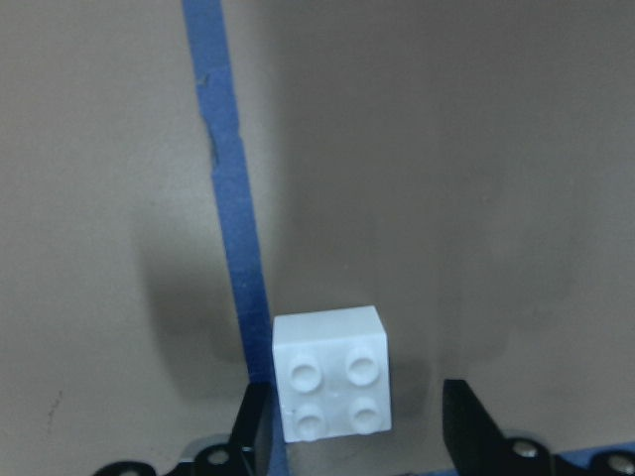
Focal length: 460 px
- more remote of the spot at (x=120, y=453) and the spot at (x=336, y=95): spot at (x=120, y=453)
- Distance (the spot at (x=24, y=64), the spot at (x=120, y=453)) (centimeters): 12.6
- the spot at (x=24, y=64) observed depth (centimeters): 12.2
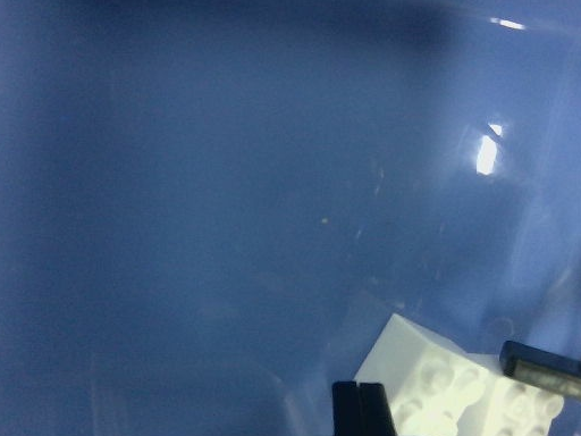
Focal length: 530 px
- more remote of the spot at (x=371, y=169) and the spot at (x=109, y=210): spot at (x=371, y=169)
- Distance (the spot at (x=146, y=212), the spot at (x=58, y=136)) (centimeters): 2.5
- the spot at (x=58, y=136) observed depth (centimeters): 11.4
